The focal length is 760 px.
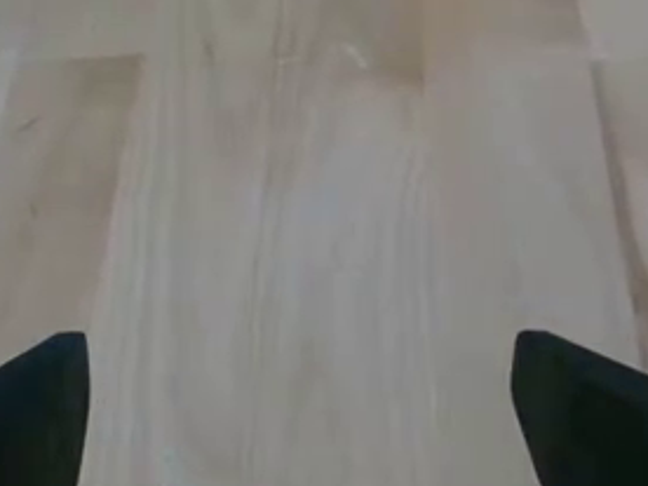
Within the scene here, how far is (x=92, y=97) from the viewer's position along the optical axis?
0.815 feet

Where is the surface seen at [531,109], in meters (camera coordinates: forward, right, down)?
(0.224, 0.058, -0.038)

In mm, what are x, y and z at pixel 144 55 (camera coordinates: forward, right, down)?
(255, -62, -64)

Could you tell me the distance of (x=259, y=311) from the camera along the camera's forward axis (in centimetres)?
20.2

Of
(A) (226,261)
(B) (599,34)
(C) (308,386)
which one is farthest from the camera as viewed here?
(B) (599,34)

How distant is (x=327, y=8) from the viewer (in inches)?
10.01

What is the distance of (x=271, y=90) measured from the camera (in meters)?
0.240

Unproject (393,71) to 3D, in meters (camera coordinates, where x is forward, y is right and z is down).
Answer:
(0.237, 0.021, -0.053)

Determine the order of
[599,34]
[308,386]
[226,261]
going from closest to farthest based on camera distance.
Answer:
[308,386] → [226,261] → [599,34]

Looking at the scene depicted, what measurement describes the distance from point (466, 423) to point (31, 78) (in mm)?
184

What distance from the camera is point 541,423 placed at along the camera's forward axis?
4.05 inches

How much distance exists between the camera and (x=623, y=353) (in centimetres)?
18.7

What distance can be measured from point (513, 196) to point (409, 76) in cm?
5.2

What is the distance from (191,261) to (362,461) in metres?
0.072

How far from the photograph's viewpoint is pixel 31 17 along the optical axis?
27.2 centimetres

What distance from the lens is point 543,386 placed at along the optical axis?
0.102 m

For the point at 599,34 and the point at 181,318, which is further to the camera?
the point at 599,34

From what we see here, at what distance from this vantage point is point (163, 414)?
190mm

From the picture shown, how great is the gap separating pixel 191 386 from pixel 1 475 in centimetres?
12.1

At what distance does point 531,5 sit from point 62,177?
0.513ft

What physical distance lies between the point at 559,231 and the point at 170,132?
11.8 centimetres

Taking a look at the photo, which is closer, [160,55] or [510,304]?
[510,304]

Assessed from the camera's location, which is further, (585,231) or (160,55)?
(160,55)
